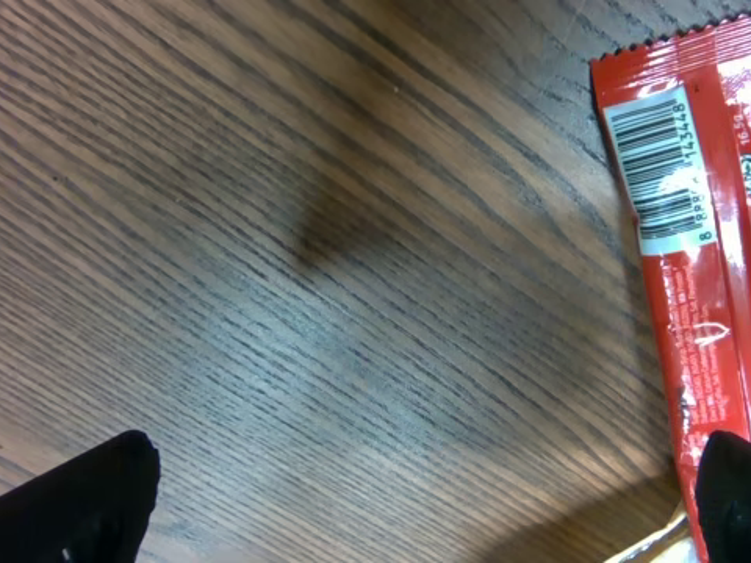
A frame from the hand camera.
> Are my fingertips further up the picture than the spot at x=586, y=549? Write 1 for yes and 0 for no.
1.
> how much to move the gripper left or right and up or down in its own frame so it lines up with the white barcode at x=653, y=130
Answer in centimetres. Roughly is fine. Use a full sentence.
The in-plane displacement from the gripper axis to the white barcode at x=653, y=130 amounts to 5 centimetres to the right and 5 centimetres up.
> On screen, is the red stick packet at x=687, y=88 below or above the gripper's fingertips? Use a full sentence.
The red stick packet at x=687, y=88 appears above the gripper's fingertips in the picture.
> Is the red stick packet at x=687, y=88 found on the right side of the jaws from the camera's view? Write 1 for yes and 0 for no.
1
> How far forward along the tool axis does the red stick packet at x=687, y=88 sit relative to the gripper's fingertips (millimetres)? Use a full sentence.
The axial distance from the jaws to the red stick packet at x=687, y=88 is 37 millimetres.
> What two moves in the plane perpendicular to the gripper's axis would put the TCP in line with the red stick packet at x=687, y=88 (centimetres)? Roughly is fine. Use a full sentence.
In the end effector's frame, pointing the fingers straight at the red stick packet at x=687, y=88 calls for a shift of 5 centimetres to the right and 6 centimetres up.
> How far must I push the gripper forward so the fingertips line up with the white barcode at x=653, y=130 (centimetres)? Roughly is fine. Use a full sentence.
Projected onto the approach axis, the distance from the fingertips to the white barcode at x=653, y=130 comes to 4 centimetres.
